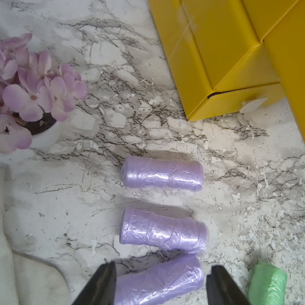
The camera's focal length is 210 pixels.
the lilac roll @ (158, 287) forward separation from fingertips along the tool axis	8 centimetres
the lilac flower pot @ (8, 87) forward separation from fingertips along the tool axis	9 centimetres
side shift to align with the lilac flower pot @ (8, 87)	11 centimetres to the left
